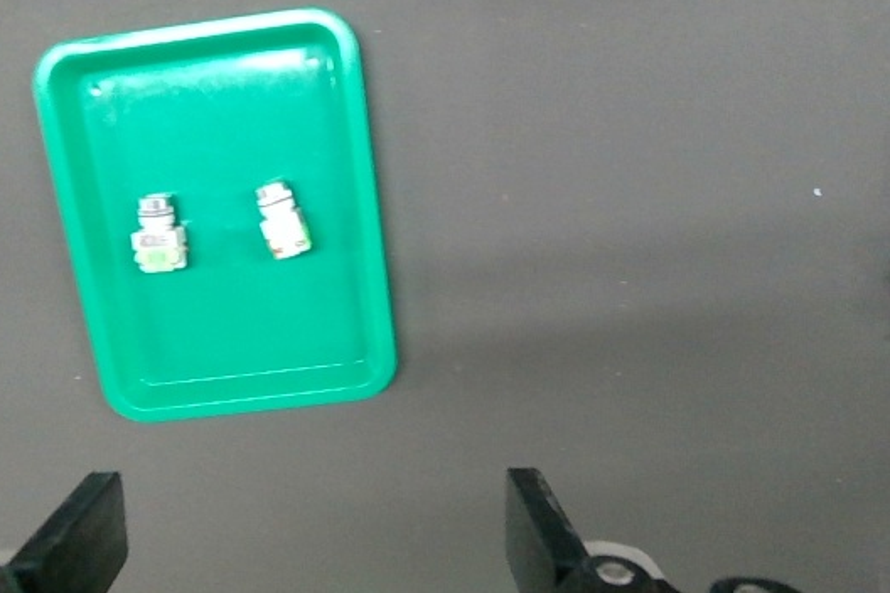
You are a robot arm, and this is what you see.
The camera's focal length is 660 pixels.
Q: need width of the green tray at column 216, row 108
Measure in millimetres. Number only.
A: 264
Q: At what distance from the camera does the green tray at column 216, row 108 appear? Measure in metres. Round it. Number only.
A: 0.55
